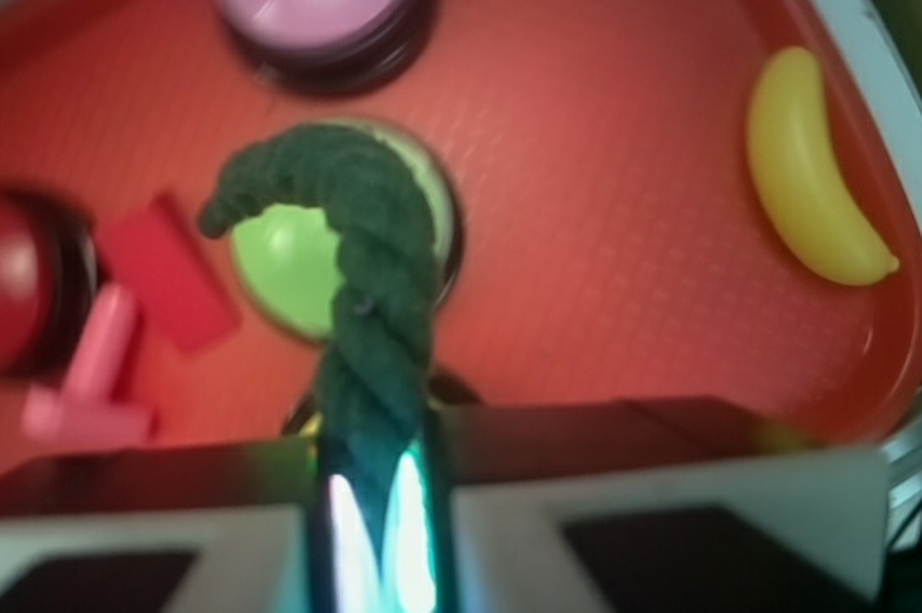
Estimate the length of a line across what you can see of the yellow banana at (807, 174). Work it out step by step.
True size ≈ 2.7 cm
Opposite edges: (758, 194), (836, 163)
Size in pixels = √((836 − 758)² + (194 − 163)²) = 84 px
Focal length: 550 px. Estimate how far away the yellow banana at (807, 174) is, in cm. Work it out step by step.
Depth = focal length × true size / size in pixels = 550 × 2.7 / 84 = 17.7 cm
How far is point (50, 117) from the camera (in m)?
0.23
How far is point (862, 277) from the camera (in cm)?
18.0
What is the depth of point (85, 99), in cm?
22.5
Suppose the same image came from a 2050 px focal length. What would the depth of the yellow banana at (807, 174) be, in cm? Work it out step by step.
Depth = focal length × true size / size in pixels = 2050 × 2.7 / 84 = 65.9 cm
